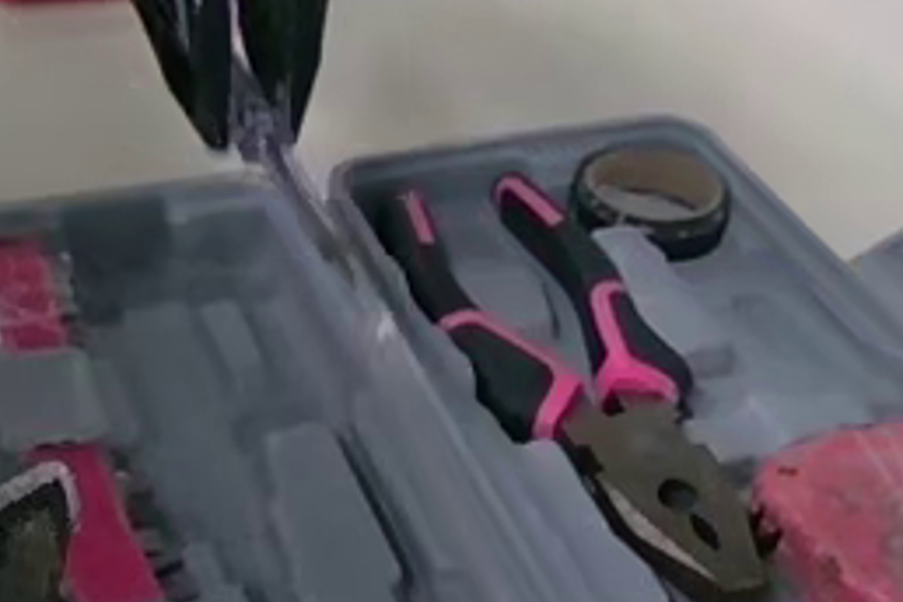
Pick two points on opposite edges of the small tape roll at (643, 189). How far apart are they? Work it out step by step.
Real size ≈ 4.3 cm
Endpoints: (582, 167), (727, 221)
Apparent size = √((727 - 582)² + (221 - 167)²) = 155 px
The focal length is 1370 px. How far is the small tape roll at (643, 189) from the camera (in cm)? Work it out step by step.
Distance = focal length × real size / apparent size = 1370 × 4.3 / 155 = 38.0 cm
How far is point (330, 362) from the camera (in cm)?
32.5
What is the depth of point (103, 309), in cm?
32.7
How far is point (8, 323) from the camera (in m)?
0.31
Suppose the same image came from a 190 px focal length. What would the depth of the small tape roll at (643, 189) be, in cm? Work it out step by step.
Distance = focal length × real size / apparent size = 190 × 4.3 / 155 = 5.3 cm
